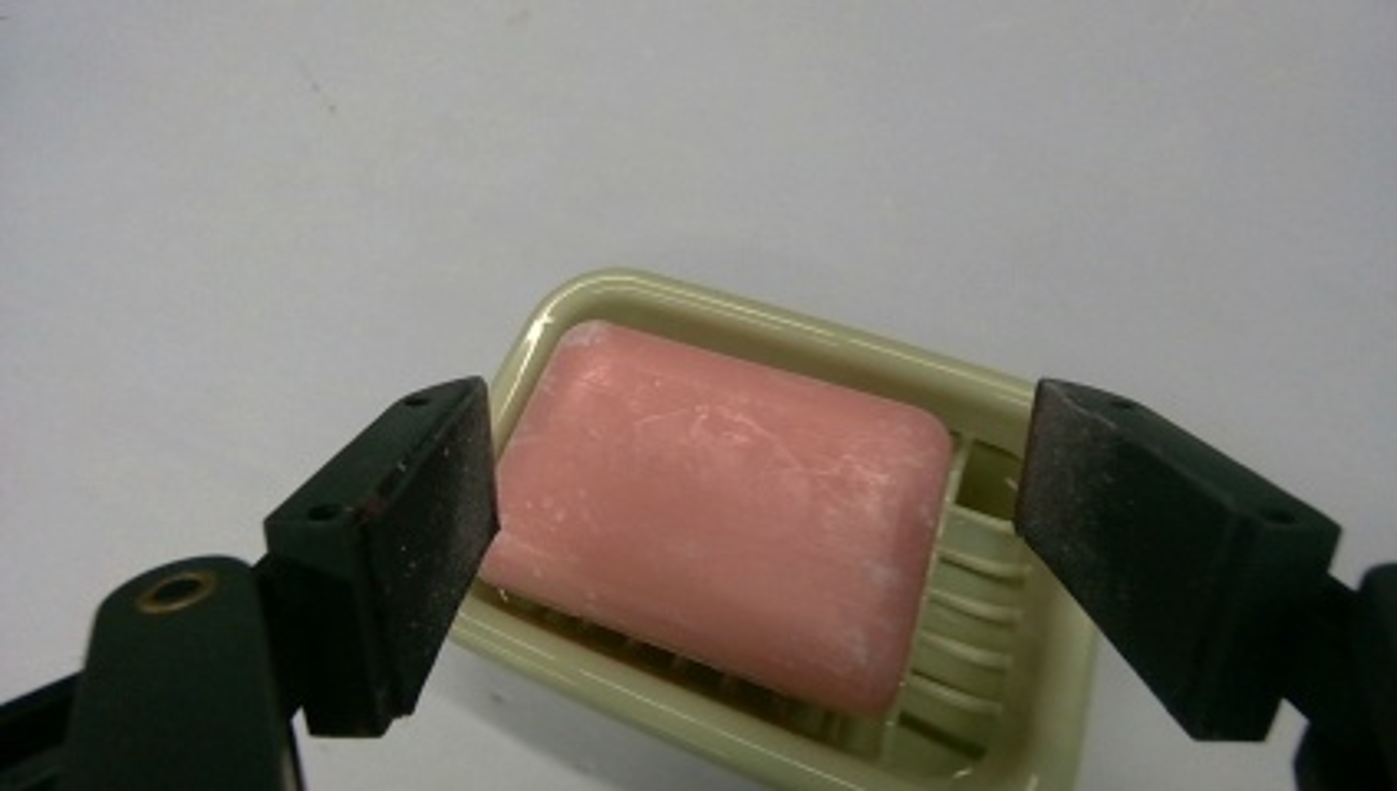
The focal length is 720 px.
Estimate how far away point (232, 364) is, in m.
0.197
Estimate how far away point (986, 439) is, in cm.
14.7
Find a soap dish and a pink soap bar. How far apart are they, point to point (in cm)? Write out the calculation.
Soap dish: at (983, 726), depth ≈ 12.2 cm
Pink soap bar: at (719, 486), depth ≈ 12.3 cm
Difference across the image ≈ 6.1 cm
Depth difference = 12.3 - 12.2 = 0.1 cm
Total distance = sqrt(difference across the image^2 + depth difference^2) = sqrt(6.1^2 + 0.1^2) = 6.1 cm
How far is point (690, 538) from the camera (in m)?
0.119
